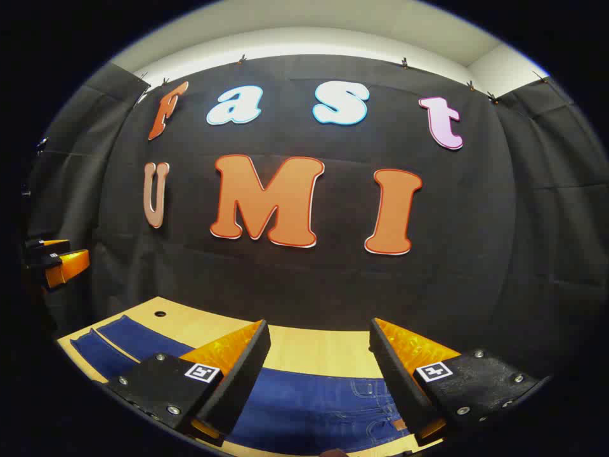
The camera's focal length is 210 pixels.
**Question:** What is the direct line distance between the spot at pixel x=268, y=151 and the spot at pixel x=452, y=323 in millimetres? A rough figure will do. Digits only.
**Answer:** 860

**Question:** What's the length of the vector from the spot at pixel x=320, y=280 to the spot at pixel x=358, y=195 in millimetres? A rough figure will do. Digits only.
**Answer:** 259

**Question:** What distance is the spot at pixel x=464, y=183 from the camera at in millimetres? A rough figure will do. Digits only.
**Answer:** 447

